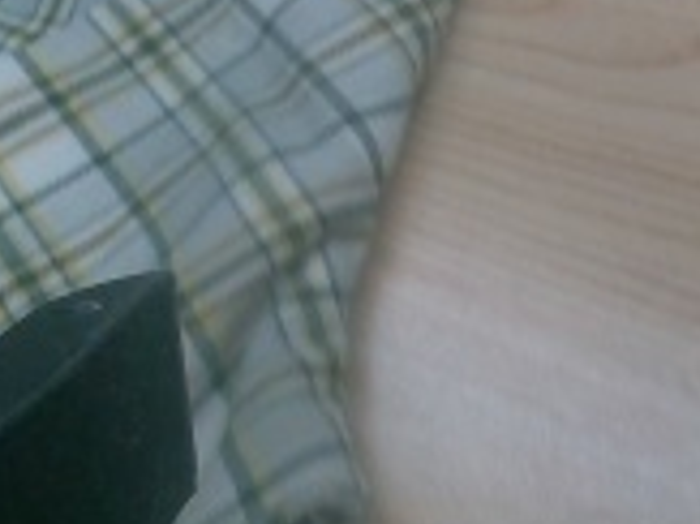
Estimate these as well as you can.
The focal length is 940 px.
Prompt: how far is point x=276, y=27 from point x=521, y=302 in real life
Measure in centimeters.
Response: Point x=521, y=302 and point x=276, y=27 sit about 7.3 centimeters from each other.

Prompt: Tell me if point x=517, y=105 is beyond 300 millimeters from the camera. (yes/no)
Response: no

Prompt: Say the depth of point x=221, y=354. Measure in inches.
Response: The z-distance from the camera to point x=221, y=354 is 6.1 inches.

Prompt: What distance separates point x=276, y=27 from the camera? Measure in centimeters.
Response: From where the picture was taken, point x=276, y=27 is about 18.7 centimeters away.

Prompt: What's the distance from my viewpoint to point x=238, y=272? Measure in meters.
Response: Seen from the camera, point x=238, y=272 lies at a depth of 0.158 meters.

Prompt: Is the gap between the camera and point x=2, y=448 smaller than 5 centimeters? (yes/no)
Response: no

